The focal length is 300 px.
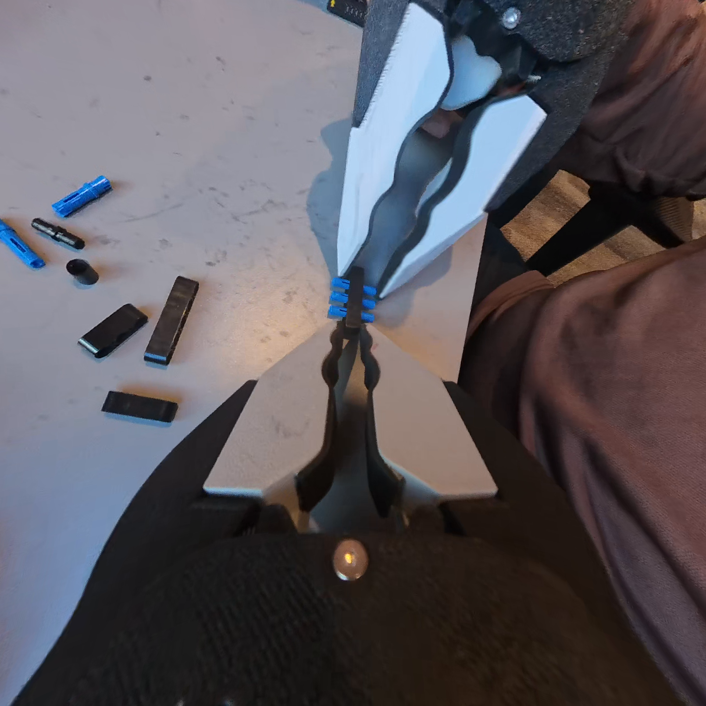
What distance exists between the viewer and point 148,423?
11.7 cm

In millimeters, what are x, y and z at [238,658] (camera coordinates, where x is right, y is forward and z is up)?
(-15, 40, -41)

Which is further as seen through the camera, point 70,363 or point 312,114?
point 312,114

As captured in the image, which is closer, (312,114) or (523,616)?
(523,616)

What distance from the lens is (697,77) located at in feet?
0.68

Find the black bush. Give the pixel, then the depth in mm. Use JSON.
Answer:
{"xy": [82, 271], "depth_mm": 118}

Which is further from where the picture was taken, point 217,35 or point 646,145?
point 646,145

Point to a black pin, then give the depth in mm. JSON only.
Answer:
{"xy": [57, 234], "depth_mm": 117}

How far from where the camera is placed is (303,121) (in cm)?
17.8

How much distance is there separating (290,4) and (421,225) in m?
0.19

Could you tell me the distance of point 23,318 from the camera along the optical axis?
4.37 inches

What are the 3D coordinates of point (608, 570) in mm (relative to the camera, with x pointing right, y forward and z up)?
(139, 161, -118)

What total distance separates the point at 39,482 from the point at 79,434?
18 mm

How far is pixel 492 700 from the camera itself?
0.04 metres

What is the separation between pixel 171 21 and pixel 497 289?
323 millimetres

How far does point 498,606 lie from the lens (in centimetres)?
4.5

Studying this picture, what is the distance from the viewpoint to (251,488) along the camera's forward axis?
64 mm

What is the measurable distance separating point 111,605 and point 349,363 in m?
0.12

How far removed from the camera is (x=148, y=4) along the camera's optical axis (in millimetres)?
159
